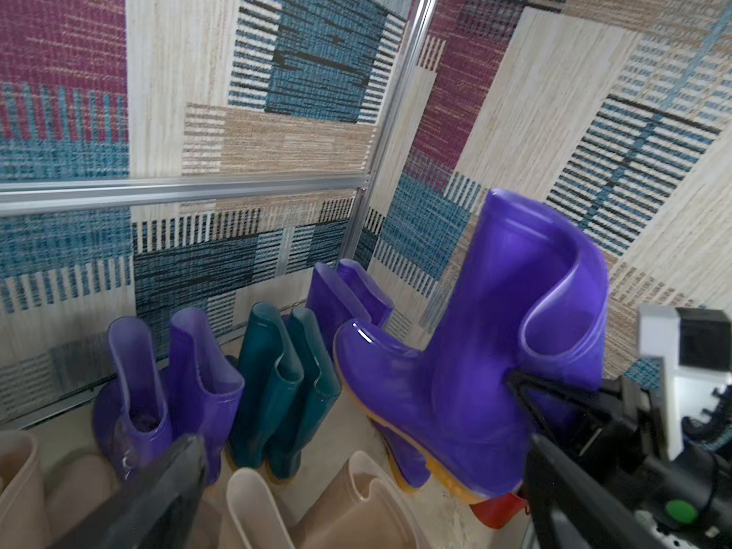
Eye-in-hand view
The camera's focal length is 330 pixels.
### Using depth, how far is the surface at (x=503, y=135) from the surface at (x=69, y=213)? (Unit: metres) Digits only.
0.764

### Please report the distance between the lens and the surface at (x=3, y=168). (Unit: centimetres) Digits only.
38.3

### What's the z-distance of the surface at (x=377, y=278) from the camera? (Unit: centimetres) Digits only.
99.7

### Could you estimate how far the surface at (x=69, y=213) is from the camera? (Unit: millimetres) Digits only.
460

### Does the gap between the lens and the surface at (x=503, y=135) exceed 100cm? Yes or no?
No.

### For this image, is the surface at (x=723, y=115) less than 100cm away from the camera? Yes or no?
Yes.

